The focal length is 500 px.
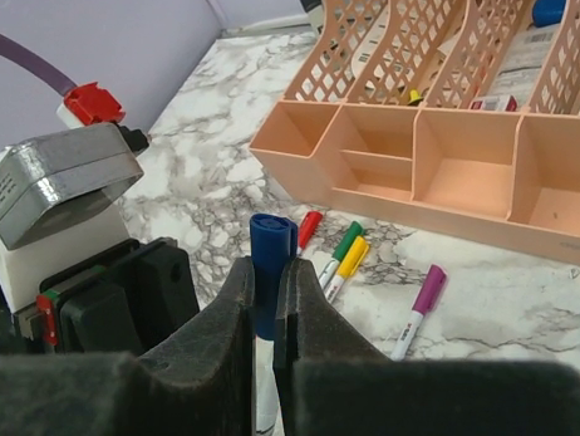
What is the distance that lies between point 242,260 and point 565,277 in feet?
0.987

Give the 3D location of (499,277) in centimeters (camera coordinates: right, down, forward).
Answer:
(16.0, 4.5, 37.6)

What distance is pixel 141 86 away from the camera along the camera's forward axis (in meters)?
0.806

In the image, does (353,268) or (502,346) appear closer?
(502,346)

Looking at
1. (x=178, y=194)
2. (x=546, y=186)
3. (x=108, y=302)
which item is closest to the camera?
(x=108, y=302)

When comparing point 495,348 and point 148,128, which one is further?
point 148,128

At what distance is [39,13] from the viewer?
2.221 ft

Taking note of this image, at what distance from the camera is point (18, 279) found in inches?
7.06

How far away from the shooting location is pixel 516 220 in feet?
1.188

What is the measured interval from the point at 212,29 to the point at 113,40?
0.629 feet

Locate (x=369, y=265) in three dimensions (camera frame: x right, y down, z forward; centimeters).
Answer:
(7.1, 4.2, 44.2)

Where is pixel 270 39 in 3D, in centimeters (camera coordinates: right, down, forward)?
(-3.0, -27.7, 76.3)

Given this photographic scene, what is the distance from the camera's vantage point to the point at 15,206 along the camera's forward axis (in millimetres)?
161

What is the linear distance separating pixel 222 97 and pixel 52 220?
59.7cm

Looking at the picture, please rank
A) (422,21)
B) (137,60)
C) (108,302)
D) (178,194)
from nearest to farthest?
1. (108,302)
2. (422,21)
3. (178,194)
4. (137,60)

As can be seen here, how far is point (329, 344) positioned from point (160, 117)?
2.550ft

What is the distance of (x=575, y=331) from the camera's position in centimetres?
32.9

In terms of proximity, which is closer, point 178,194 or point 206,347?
point 206,347

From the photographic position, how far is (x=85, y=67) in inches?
29.04

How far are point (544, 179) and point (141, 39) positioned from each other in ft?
2.136

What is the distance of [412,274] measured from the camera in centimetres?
41.6

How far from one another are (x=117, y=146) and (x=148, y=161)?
590 millimetres

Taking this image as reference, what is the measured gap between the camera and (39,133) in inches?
27.97
